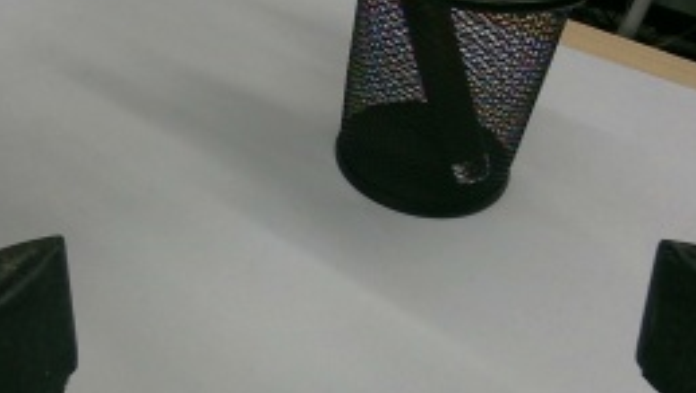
depth of the cup located at (460, 74): 8.5 inches
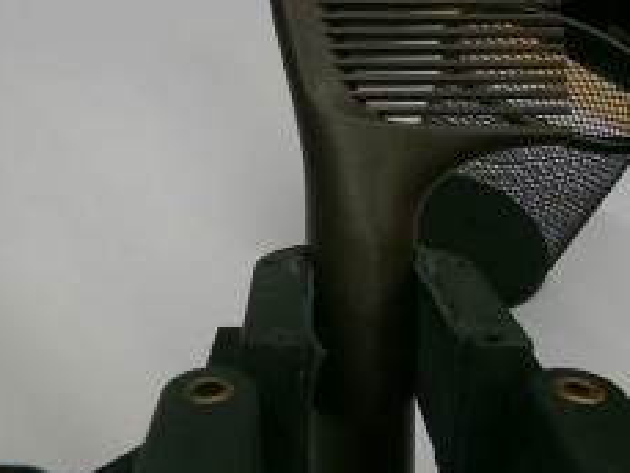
depth of point (103, 378): 8.3 inches
